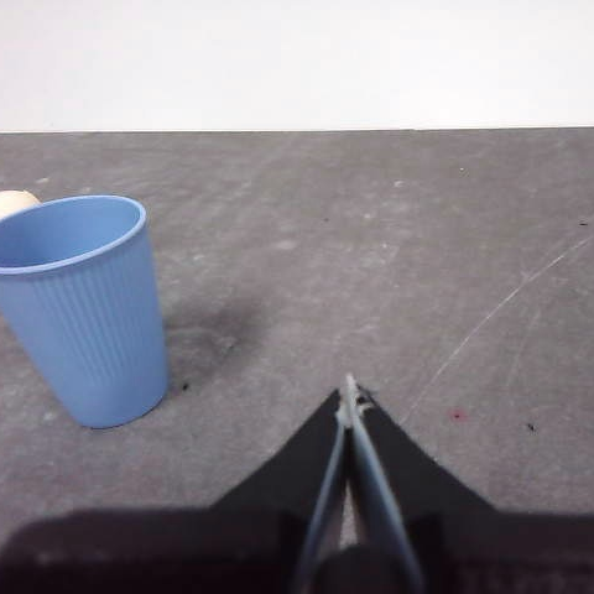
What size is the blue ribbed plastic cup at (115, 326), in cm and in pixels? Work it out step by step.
Real size ≈ 12.2 cm
Edge pixels: (36, 206), (162, 397)
Size in pixels = √((162 - 36)² + (397 - 206)²) = 229 px
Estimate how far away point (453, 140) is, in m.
0.686
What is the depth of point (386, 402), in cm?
31.1
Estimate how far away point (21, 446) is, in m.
0.300
